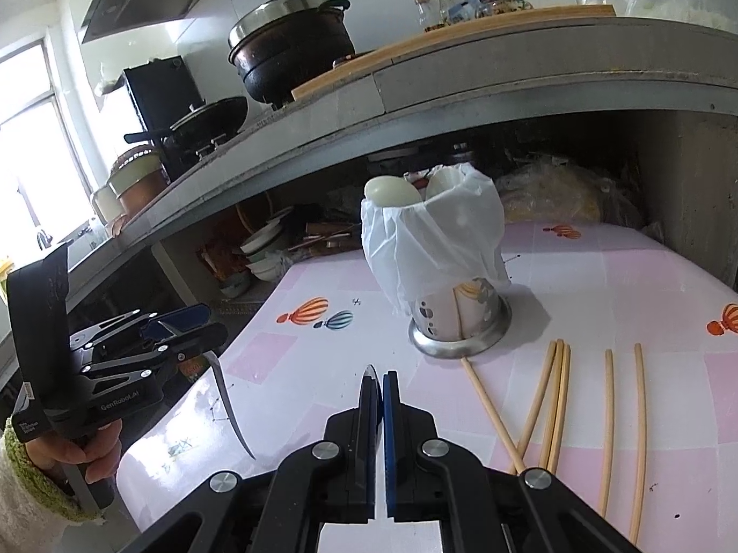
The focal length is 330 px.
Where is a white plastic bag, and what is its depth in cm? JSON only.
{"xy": [423, 249], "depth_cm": 25.9}
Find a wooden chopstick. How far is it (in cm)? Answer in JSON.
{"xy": [470, 373], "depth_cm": 30.0}
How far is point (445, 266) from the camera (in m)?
0.264
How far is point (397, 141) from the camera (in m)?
0.428
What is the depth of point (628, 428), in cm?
18.9
